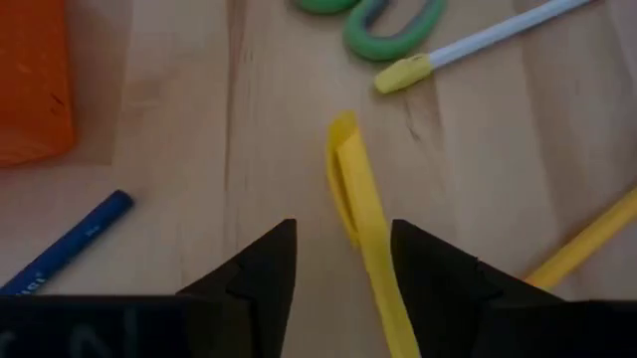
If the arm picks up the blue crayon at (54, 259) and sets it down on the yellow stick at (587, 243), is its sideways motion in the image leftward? No
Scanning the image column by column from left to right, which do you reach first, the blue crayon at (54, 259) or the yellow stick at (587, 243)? The blue crayon
